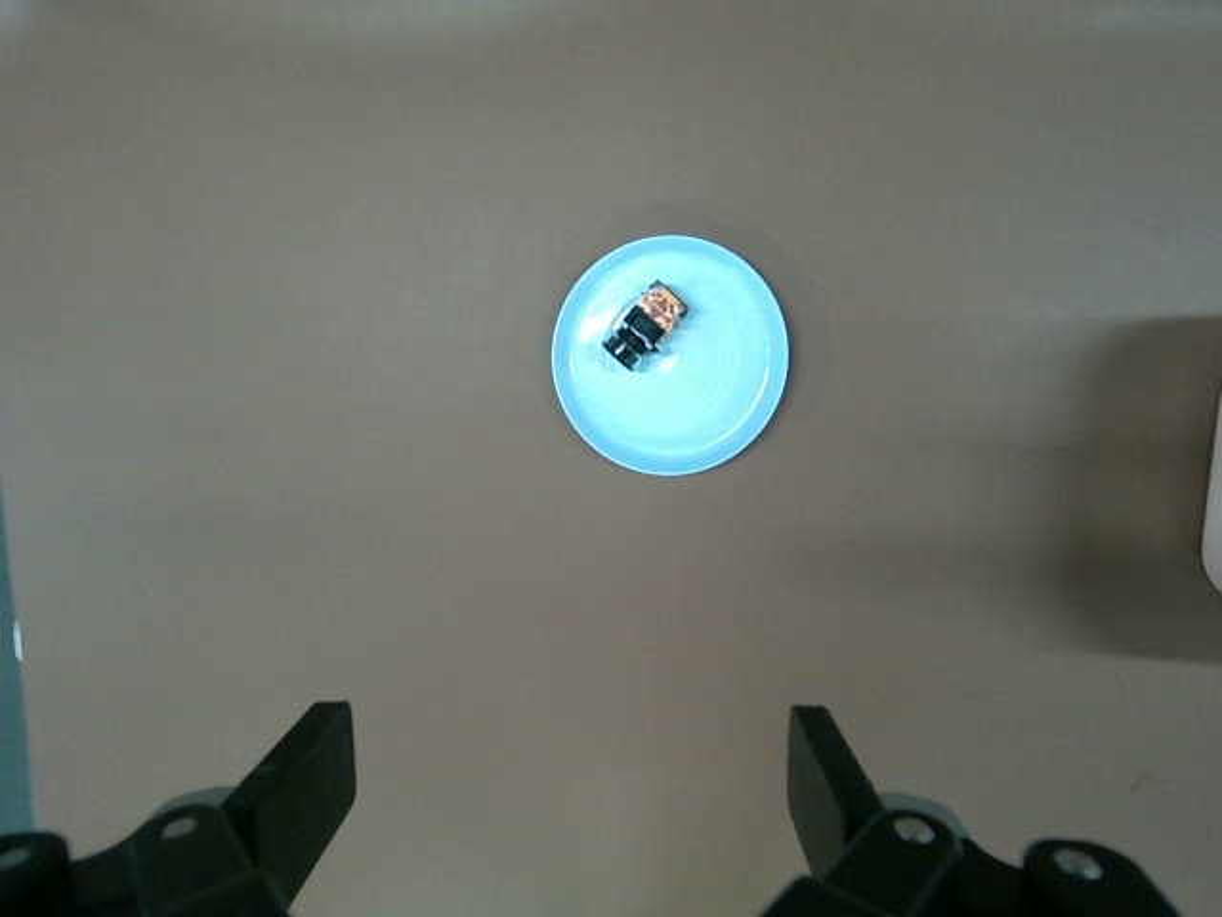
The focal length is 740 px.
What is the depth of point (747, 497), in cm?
60.1
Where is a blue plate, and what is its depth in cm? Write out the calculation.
Location: (697, 400)
Opposite edges: (670, 235), (670, 474)
Span in pixels = 474 − 235 = 239 px
Actual span ≈ 18.6 cm
Distance = focal length × actual span ÷ span in pixels = 740 × 18.6 ÷ 239 = 57.6 cm
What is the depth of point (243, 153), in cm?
63.2
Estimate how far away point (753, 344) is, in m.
0.575
